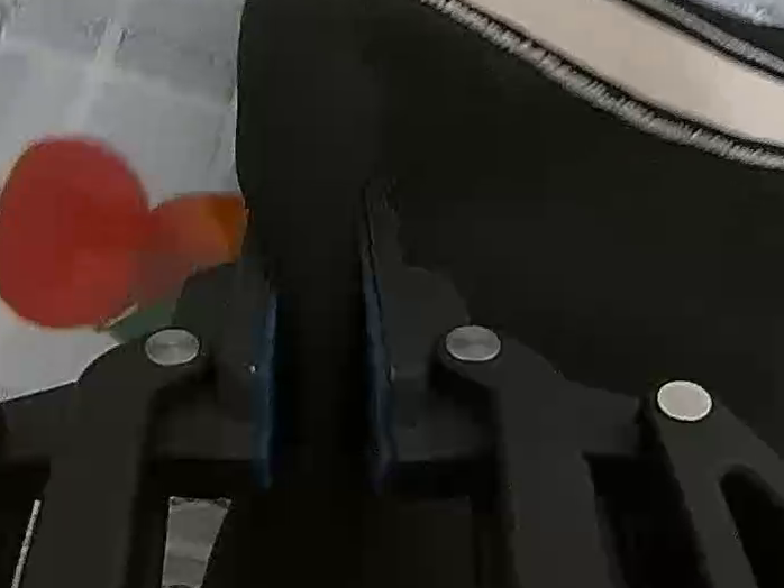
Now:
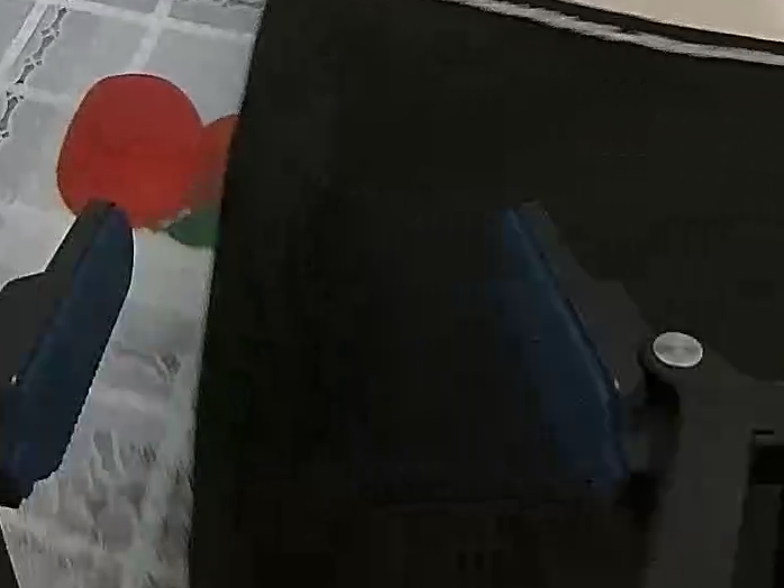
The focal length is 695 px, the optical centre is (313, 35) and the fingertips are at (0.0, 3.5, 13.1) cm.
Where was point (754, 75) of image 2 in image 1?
[714, 167]
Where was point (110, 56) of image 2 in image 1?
[44, 111]
